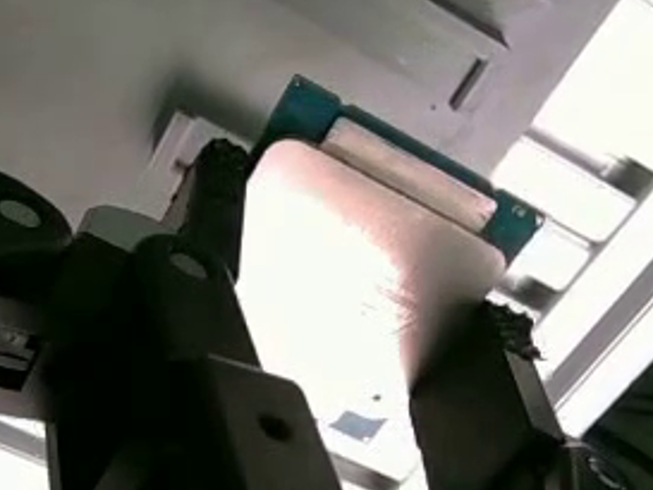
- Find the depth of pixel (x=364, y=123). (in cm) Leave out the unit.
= 13.9
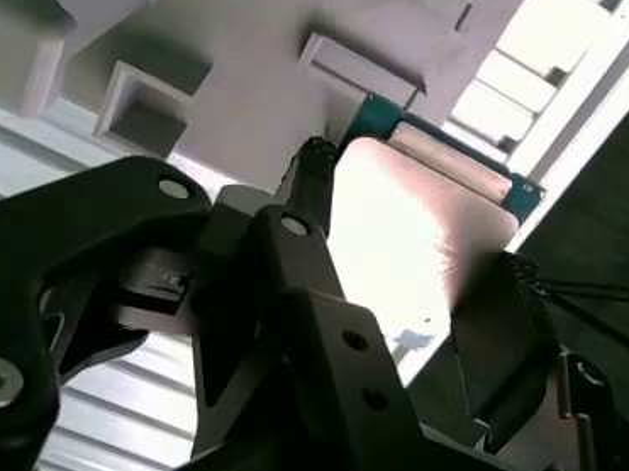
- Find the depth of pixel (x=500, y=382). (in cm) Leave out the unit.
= 12.6
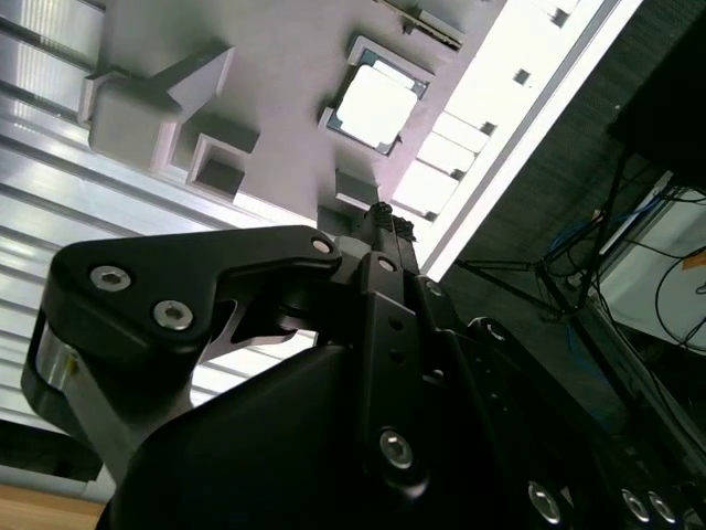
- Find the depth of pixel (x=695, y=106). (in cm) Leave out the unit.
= 106.8
